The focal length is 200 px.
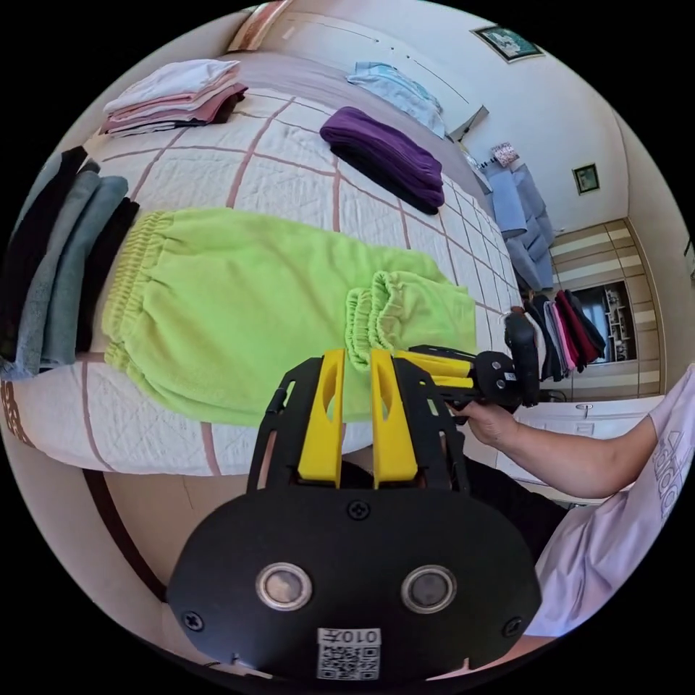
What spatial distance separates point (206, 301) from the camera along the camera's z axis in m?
0.19

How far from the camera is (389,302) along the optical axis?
30.8 centimetres

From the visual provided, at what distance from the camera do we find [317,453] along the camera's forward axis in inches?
2.68

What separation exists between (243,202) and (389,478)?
40.1 centimetres

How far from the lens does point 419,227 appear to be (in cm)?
47.0

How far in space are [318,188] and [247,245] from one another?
22.8cm

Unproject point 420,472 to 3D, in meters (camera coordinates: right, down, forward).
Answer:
(0.025, 0.041, 0.063)

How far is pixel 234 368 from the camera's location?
8.31 inches

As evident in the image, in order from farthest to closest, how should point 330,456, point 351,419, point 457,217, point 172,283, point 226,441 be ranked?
1. point 457,217
2. point 351,419
3. point 226,441
4. point 172,283
5. point 330,456

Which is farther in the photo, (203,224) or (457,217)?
(457,217)

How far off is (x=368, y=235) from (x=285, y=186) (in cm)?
19.0

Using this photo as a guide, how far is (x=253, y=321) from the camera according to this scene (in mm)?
225

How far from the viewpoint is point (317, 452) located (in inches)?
2.69

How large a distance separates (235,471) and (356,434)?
0.20 metres

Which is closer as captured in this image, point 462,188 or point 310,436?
point 310,436

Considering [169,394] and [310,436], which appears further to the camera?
[169,394]

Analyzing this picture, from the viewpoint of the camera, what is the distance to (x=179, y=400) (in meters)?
0.18

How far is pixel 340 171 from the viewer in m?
0.35

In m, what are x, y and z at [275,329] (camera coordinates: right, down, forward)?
(-0.092, -0.032, 0.241)

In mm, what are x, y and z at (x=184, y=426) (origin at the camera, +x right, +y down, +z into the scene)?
(-210, 91, 197)

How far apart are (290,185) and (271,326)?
0.949 ft

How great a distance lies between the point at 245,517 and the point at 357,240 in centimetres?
36.9

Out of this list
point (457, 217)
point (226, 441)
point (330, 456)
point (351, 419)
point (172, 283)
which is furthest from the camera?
point (457, 217)
